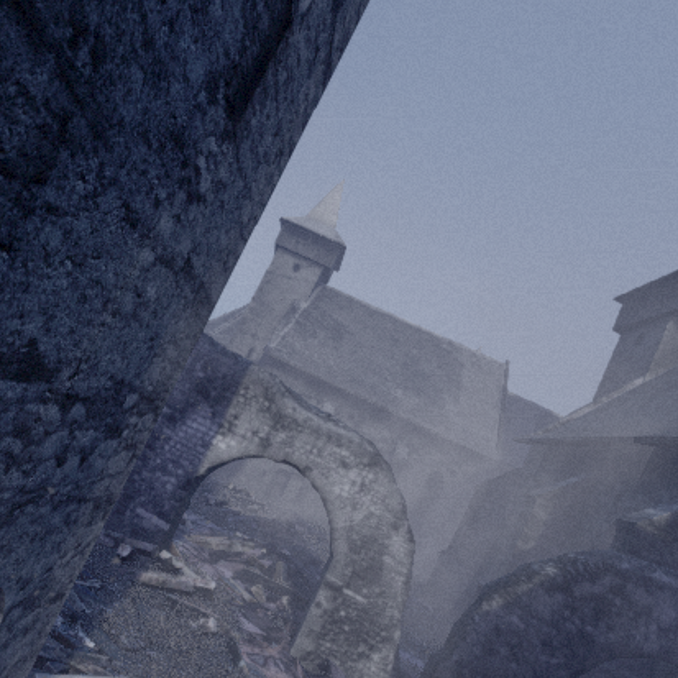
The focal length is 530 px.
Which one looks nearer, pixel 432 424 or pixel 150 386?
pixel 150 386

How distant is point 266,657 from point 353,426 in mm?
19880

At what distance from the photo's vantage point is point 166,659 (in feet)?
20.2

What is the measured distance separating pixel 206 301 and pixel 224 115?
1646 millimetres

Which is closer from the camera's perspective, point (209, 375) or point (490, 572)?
point (209, 375)

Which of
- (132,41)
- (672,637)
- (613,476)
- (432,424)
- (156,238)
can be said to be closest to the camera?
(132,41)

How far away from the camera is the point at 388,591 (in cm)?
893

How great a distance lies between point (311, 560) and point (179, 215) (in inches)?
535

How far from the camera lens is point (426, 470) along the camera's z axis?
91.6 feet

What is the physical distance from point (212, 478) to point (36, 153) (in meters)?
23.4

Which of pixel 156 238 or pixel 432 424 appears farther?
pixel 432 424

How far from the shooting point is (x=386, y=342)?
1257 inches

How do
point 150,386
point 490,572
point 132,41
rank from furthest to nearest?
point 490,572, point 150,386, point 132,41

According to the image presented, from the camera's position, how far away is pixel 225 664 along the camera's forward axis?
6641 millimetres

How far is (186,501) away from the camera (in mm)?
9511

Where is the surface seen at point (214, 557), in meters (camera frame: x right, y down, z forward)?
(-3.03, 5.24, 12.09)

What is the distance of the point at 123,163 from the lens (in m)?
2.17

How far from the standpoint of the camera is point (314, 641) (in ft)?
28.6

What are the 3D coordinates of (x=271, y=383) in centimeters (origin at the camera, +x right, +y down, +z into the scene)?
(-134, 87, 994)

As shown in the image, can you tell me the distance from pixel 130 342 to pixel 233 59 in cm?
169

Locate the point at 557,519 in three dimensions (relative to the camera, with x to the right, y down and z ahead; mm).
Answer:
(5924, 5055, 15313)

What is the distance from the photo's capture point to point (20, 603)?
312 cm

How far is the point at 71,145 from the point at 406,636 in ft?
46.4
